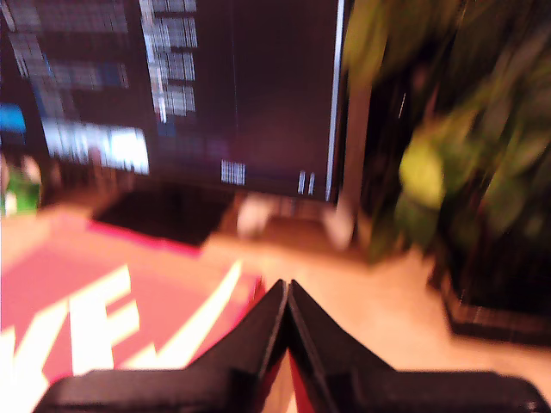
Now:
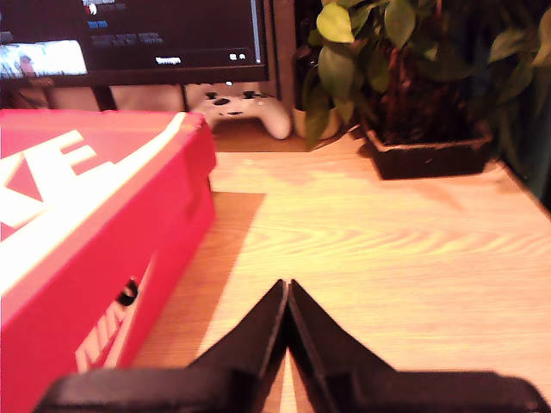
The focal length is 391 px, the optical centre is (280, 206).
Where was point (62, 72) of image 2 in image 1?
[124, 167]
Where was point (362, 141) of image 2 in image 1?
[431, 270]
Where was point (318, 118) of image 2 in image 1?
[386, 243]
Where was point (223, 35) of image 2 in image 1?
[295, 164]
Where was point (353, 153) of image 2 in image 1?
[421, 289]
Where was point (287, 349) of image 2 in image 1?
on the gripper
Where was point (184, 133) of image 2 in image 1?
[237, 302]
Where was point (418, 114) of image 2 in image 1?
[504, 261]
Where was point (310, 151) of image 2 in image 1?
[370, 273]
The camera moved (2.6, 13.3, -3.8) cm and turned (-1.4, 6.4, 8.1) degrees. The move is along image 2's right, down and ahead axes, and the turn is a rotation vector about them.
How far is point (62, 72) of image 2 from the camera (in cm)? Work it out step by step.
Same point in image 1: (124, 167)
Lens distortion: small
Without the rotation = (124, 167) rotated by (1.4, -6.4, -8.1) degrees = (66, 182)
Disparity in y = 182 − 72 = 110 px
Pixels from centre = 182 − 206 = -24 px
Depth = (focal length × move down − pixels from centre × move ahead) ÷ disparity = (391 × 13.3 − (-24) × (-3.8)) ÷ 110 = (5200.3 − 91.2) ÷ 110 = 5109.1 ÷ 110 = 46.4 cm
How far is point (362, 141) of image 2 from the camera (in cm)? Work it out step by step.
Same point in image 1: (431, 270)
Lens distortion: small
Without the rotation = (431, 270) rotated by (1.4, -6.4, -8.1) degrees = (389, 240)
Disparity in y = 240 − 141 = 99 px
Pixels from centre = 240 − 206 = 34 px
Depth = (focal length × move down − pixels from centre × move ahead) ÷ disparity = (391 × 13.3 − 34 × (-3.8)) ÷ 99 = (5200.3 − (-129.2)) ÷ 99 = 5329.5 ÷ 99 = 53.8 cm
